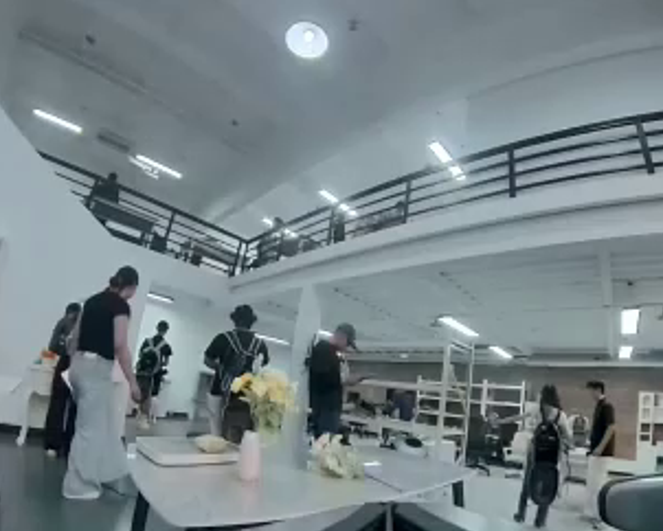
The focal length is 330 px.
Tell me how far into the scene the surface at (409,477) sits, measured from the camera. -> 0.86 m.
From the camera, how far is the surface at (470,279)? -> 3.65 m.
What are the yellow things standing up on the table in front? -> A bunch of flowers
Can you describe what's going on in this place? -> Several people are standing or walking around a large, bright indoor space with white walls and an upper level behind a dark railing. In the foreground there is a table with flowers on it, and shelving stands further back. Long lights are fixed to the ceilings.
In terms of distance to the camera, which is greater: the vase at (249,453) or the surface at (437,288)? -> The surface at (437,288).
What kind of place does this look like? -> A large indoor space with a mezzanine
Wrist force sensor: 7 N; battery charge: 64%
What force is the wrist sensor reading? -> 7 N
